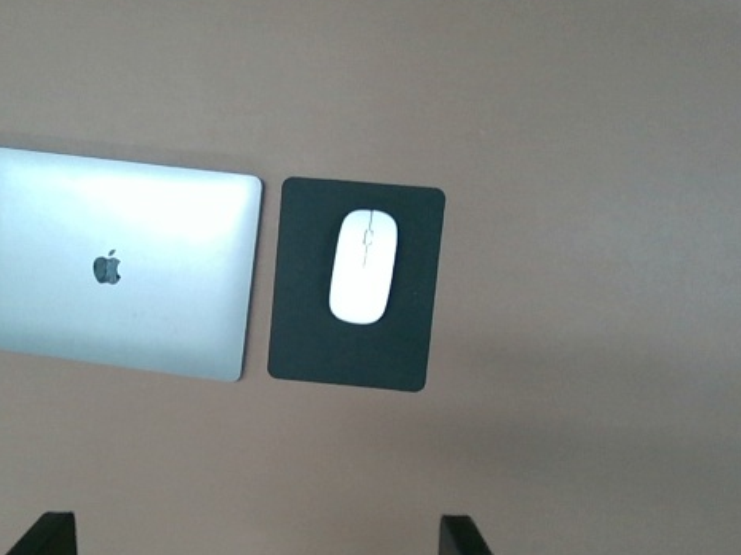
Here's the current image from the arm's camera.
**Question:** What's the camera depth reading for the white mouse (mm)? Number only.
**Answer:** 615

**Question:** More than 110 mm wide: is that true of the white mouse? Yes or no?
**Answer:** no

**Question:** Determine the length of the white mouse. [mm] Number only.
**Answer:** 114

